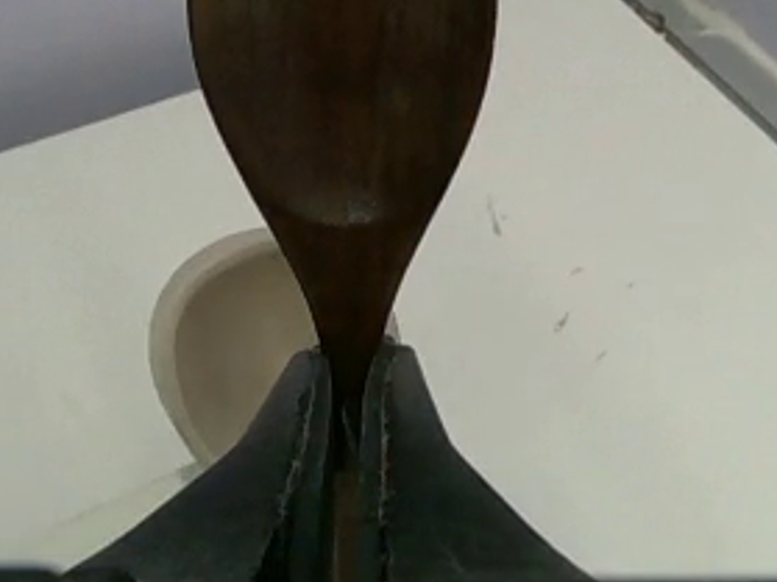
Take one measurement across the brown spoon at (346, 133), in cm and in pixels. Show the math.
Real span ≈ 2.8 cm
Edge pixels: (221, 133), (469, 133)
Span in the image = 469 − 221 = 248 px
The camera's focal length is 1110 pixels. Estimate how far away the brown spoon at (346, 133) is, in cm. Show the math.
Distance = focal length × real span ÷ span in the image = 1110 × 2.8 ÷ 248 = 12.5 cm
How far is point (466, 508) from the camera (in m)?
0.09
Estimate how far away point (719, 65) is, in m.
0.52
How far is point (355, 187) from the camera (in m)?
0.13
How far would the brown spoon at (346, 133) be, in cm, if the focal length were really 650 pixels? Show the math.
Distance = focal length × real span ÷ span in the image = 650 × 2.8 ÷ 248 = 7.3 cm
